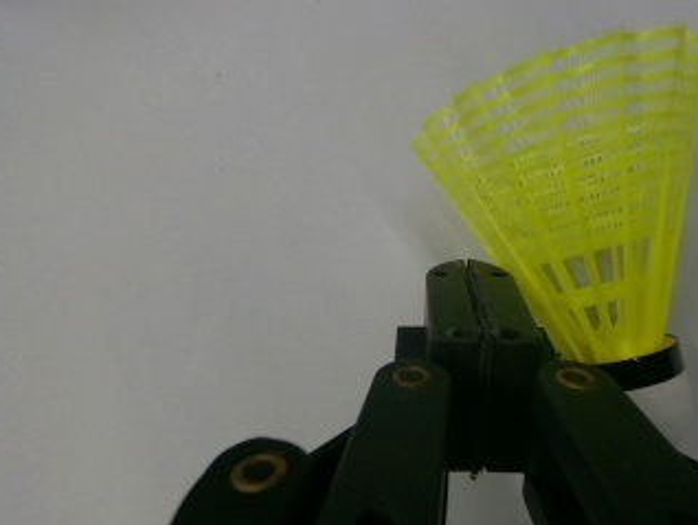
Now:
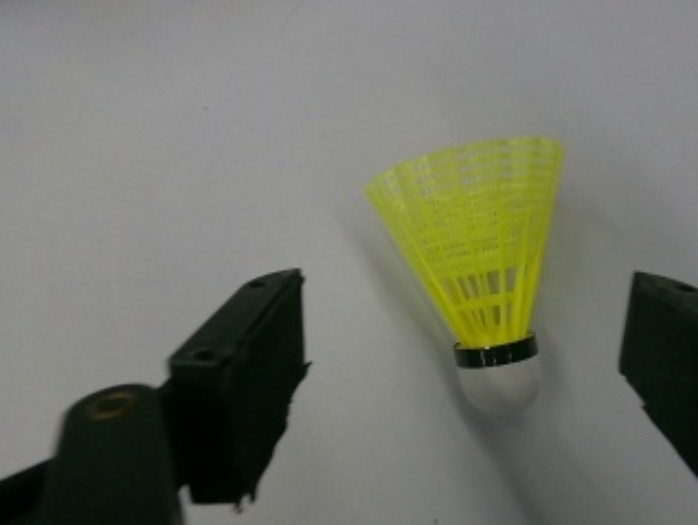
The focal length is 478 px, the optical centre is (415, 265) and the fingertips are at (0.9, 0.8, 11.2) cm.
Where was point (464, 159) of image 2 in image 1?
[564, 69]
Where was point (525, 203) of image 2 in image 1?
[663, 136]
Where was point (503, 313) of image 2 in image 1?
[632, 307]
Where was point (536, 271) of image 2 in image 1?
[677, 244]
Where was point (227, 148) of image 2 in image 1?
[245, 121]
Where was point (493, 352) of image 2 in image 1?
[618, 370]
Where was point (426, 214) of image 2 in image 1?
[507, 166]
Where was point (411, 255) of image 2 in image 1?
[486, 234]
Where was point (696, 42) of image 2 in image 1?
out of view
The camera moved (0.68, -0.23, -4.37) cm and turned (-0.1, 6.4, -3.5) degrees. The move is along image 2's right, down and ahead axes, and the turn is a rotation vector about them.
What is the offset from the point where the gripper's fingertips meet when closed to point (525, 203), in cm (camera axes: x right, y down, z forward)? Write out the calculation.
Same point in image 1: (663, 136)
Lens distortion: small
Corrected for the turn = (663, 136) rotated by (0.1, -6.4, 3.5) degrees = (606, 155)
Disparity in x = 606 - 525 = 81 px
Pixels from centre = 606 - 415 = 191 px
Depth = (focal length · move right - pixels from centre · move ahead) / disparity = (478 · 0.68 - 191 · (-4.37)) / 81 = (325.04 - (-834.67)) / 81 = 1159.71 / 81 = 14.3 cm
Right of the camera = (x - centre x) · depth / focal length = (525 - 415) · 14.3 / 478 = 3.3 cm
Down from the camera = (y - centre y) · depth / focal length = (203 - 265) · 14.3 / 478 = -1.9 cm
Offset = (right, down, depth) - fingertips = (3.3, -1.9, 14.3) - (0.9, 0.8, 11.2) = (2.4, -2.7, 3.1) cm
If I closed now, would that point be between the fingertips? no
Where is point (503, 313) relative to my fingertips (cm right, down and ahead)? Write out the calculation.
Same point in image 1: (632, 307)
Lens distortion: small
Corrected for the turn = (632, 307) rotated by (0.1, -6.4, 3.5) degrees = (568, 315)
Disparity in x = 568 - 503 = 65 px
Pixels from centre = 568 - 415 = 153 px
Depth = (focal length · move right - pixels from centre · move ahead) / disparity = (478 · 0.68 - 153 · (-4.37)) / 65 = (325.04 - (-668.61)) / 65 = 993.65 / 65 = 15.3 cm
Right of the camera = (x - centre x) · depth / focal length = (503 - 415) · 15.3 / 478 = 2.8 cm
Down from the camera = (y - centre y) · depth / focal length = (313 - 265) · 15.3 / 478 = 1.5 cm
Offset = (right, down, depth) - fingertips = (2.8, 1.5, 15.3) - (0.9, 0.8, 11.2) = (1.9, 0.7, 4.1) cm
If I closed now, would that point be between the fingertips? no
